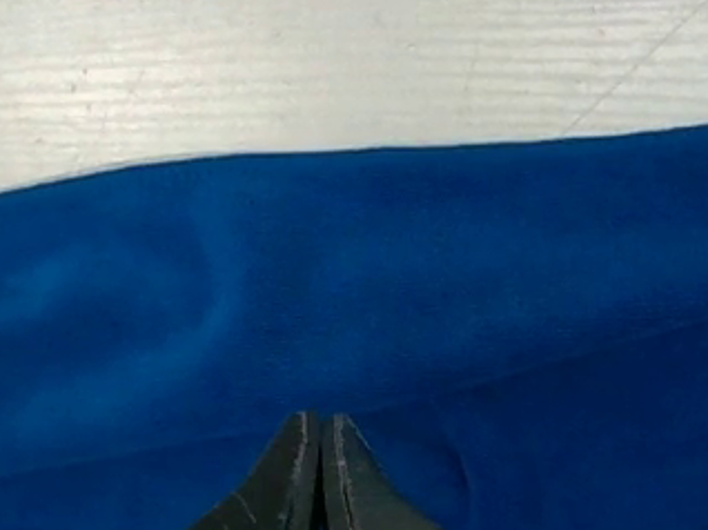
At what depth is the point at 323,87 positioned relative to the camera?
0.233 meters

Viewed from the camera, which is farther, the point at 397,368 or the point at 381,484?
the point at 397,368

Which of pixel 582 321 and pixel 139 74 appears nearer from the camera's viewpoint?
pixel 582 321

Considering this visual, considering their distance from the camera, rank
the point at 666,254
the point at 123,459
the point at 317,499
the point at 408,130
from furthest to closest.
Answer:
the point at 123,459, the point at 408,130, the point at 666,254, the point at 317,499

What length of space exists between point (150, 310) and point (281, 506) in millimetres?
155

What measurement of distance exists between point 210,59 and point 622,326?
128 millimetres

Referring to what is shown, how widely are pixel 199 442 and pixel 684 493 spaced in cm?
12.9

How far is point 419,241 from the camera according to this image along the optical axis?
0.223 metres

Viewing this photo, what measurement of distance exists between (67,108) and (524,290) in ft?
0.457

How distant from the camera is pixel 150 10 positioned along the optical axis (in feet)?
0.795

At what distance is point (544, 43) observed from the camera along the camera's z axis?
217 millimetres

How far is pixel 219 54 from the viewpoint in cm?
23.9

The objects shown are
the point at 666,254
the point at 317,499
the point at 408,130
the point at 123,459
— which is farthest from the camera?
the point at 123,459

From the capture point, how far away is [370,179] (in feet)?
0.752

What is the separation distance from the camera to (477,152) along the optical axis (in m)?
0.223

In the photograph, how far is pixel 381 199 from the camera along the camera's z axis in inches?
8.96

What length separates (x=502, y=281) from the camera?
0.215m

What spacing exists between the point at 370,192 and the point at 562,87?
53mm

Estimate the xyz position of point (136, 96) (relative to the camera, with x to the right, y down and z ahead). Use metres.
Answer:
(-0.061, -0.047, 0.247)

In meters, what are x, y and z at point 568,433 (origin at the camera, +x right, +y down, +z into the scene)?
(0.054, 0.043, 0.221)

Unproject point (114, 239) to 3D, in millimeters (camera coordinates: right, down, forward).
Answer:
(-68, -7, 248)

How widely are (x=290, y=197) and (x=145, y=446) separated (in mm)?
81

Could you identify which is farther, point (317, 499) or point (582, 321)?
point (582, 321)
